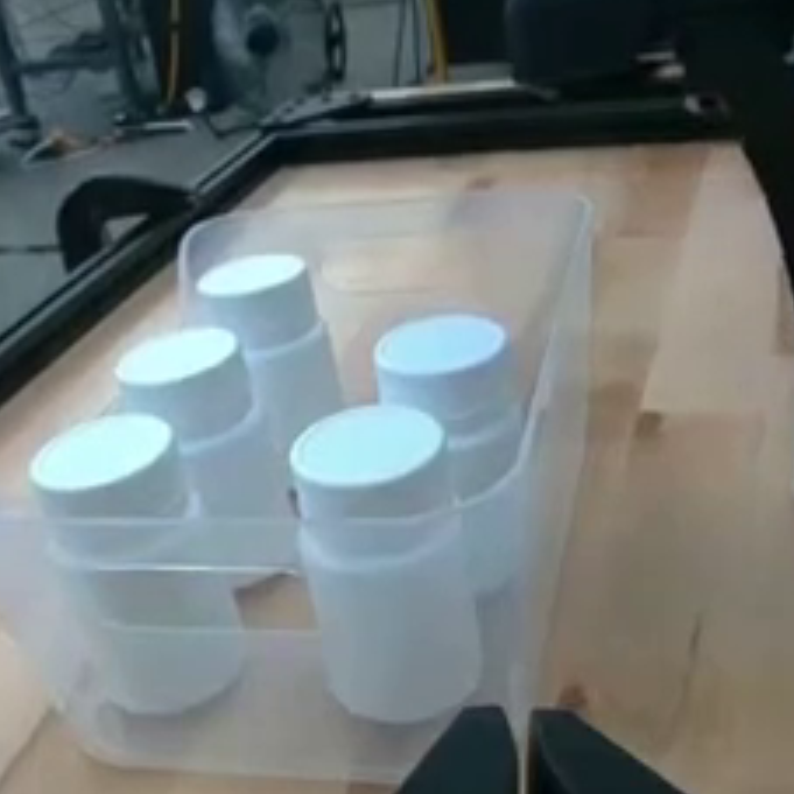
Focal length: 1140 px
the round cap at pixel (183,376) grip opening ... 33 millimetres
